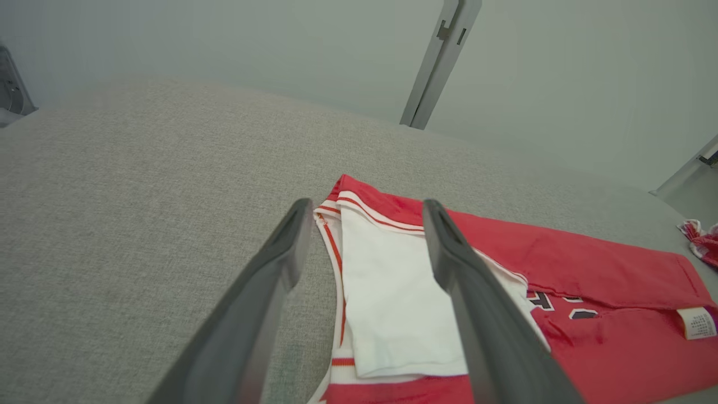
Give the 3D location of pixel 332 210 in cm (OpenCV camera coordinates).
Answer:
(-2.3, 1.4, 23.8)

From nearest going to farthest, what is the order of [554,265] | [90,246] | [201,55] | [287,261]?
[287,261]
[90,246]
[554,265]
[201,55]

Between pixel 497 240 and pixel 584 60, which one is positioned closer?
pixel 497 240

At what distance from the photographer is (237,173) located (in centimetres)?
25.0

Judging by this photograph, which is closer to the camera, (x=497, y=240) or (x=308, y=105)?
(x=497, y=240)

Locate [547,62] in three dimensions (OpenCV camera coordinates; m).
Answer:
(0.462, -0.325, 0.653)

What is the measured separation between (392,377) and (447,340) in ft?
0.148

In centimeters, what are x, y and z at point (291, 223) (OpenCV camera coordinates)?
(-2.2, 1.0, 9.1)

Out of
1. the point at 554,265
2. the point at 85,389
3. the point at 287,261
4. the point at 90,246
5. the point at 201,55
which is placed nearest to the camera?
the point at 287,261

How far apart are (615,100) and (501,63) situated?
36.8cm

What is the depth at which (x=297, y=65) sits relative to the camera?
64.0cm

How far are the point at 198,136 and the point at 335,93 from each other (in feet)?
1.520

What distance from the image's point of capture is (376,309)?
0.578 ft

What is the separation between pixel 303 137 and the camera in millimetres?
321

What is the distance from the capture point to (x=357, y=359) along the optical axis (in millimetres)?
146

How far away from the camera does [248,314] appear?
65 millimetres

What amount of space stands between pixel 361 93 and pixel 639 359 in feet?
2.157

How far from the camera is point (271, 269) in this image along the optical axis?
7.4 centimetres

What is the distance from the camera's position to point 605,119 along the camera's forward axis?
75.3 centimetres

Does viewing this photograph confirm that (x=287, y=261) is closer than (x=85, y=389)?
Yes

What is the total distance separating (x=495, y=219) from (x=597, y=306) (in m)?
0.115

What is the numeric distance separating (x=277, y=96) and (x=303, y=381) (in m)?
0.370

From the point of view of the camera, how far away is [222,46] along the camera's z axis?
60.5 cm
